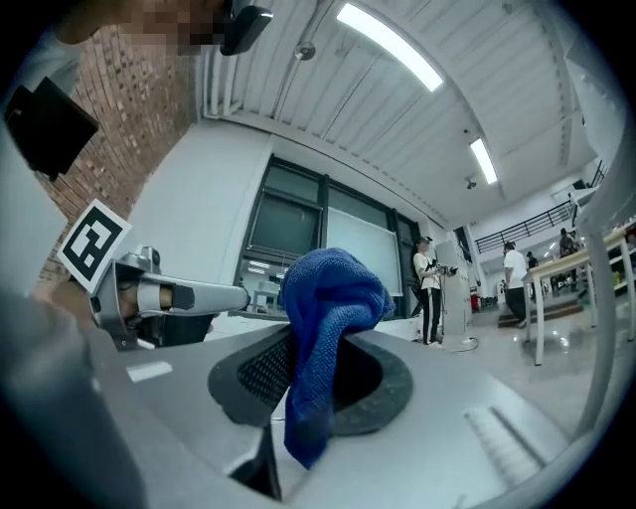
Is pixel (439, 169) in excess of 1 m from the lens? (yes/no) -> Yes
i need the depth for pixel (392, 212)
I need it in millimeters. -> 2828 mm
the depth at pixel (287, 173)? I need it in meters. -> 2.095 m
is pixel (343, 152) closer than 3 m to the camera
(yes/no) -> Yes
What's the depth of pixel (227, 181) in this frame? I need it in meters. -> 1.295 m
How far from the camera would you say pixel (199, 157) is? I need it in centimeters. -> 121.8 cm
